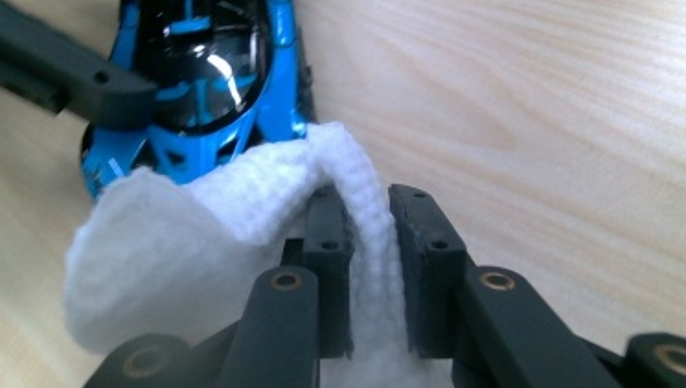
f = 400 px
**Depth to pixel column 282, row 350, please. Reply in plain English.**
Its depth is about 0.050 m.

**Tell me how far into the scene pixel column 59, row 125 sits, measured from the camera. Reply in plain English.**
About 0.148 m from the camera.

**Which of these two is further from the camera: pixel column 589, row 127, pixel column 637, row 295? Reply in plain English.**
Pixel column 589, row 127.

